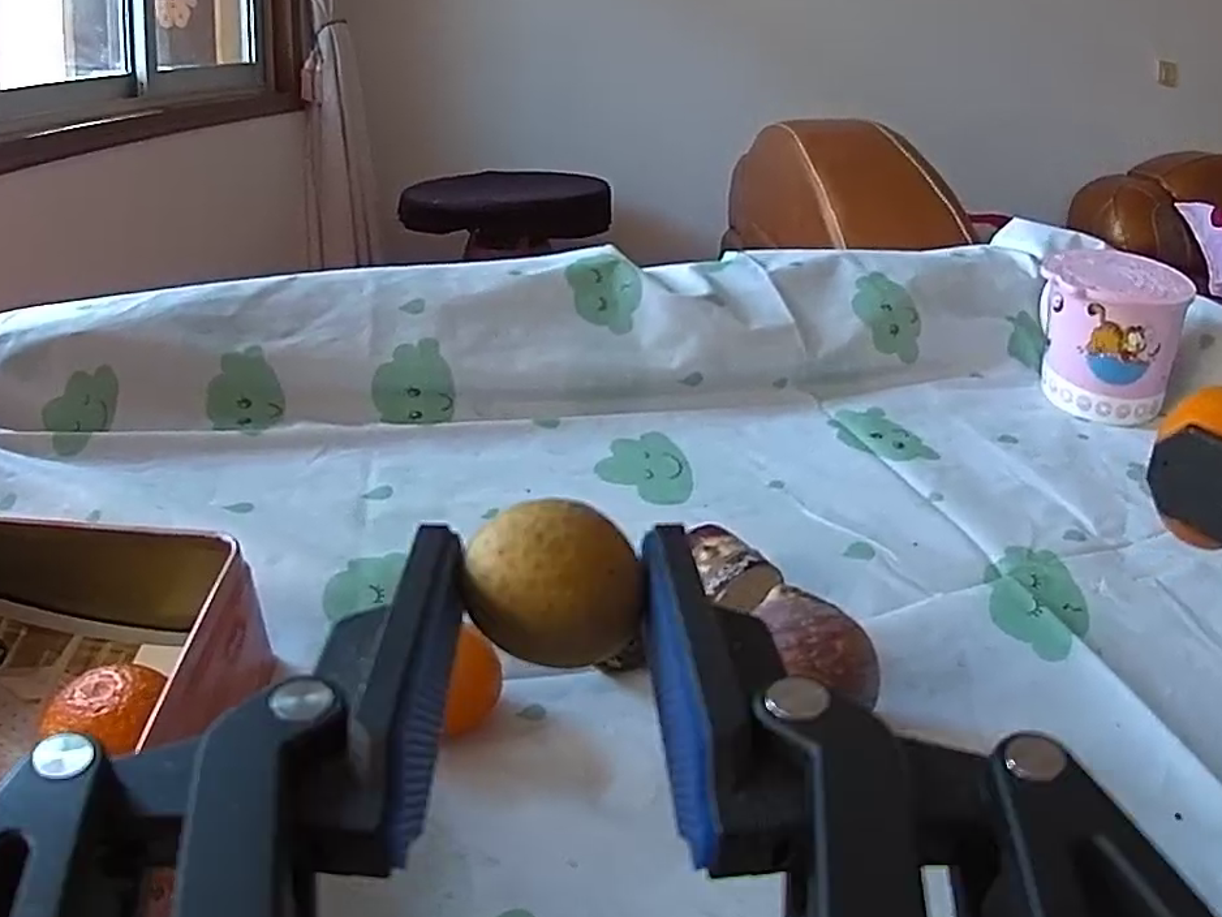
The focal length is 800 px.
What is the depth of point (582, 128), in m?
2.524
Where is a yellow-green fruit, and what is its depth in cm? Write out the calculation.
Position in the image: (554, 588)
Opposite edges: (553, 499), (553, 666)
Size in the image = 666 - 499 = 167 px
Real size ≈ 2.4 cm
Distance from the camera = focal length * real size / size in the image = 800 * 2.4 / 167 = 11.5 cm
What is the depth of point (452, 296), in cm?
44.7
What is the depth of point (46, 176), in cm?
128.2
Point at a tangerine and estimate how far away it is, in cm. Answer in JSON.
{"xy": [112, 700], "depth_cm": 17.0}
